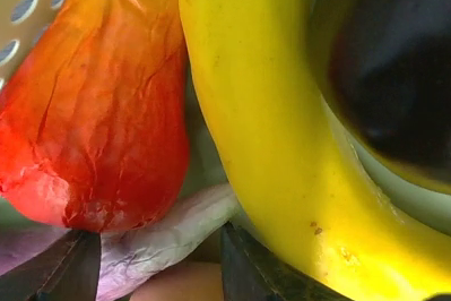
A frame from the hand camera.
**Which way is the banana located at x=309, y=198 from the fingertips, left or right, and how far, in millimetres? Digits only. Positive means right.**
+36

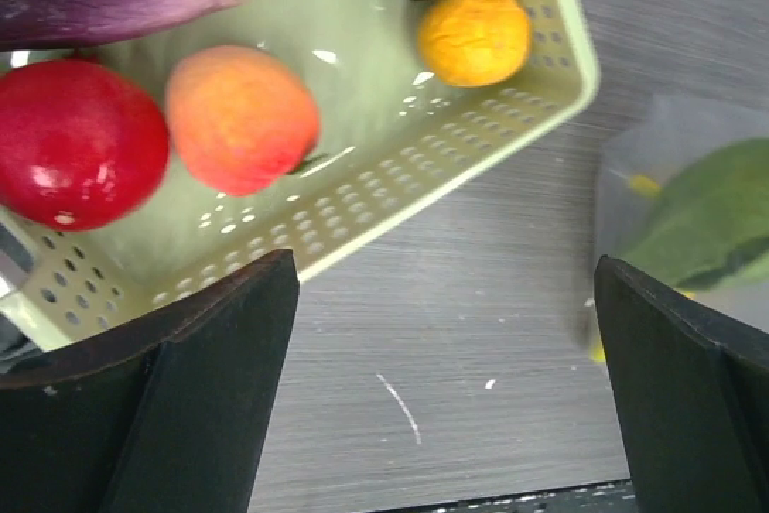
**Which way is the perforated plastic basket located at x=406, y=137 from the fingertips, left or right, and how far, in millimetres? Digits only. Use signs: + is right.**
-28

